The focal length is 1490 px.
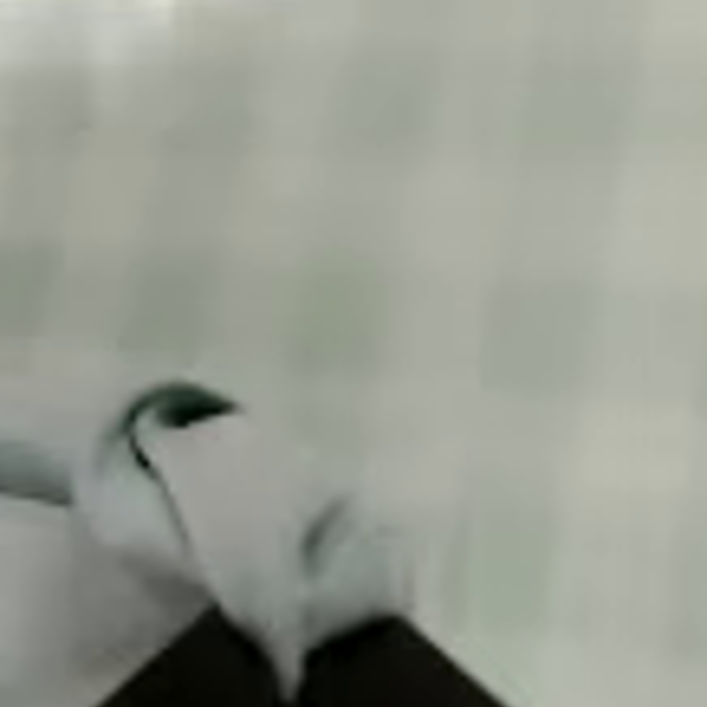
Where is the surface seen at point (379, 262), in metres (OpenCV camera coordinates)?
(0.009, -0.033, 0.547)

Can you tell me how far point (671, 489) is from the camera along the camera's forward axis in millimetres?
492

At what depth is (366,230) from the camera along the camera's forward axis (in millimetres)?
551

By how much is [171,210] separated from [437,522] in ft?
0.55

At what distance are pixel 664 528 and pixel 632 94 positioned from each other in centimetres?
15.0

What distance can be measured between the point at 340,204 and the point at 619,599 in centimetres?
17.7

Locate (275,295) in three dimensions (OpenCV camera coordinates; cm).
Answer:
(-2.9, -2.2, 56.0)

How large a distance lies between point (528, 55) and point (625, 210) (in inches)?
2.76

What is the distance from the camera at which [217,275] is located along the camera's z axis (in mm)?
572

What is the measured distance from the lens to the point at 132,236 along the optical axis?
0.59 meters

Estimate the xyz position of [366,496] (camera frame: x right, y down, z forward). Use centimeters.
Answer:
(0.4, 5.1, 53.1)

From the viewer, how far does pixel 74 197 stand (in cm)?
60.6

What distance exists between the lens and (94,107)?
2.008 ft

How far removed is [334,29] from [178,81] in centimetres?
7.0

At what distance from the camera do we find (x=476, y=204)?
53.5 centimetres

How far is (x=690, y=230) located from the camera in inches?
19.83

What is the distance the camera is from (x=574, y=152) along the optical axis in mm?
524

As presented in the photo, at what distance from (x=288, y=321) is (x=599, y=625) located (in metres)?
0.16
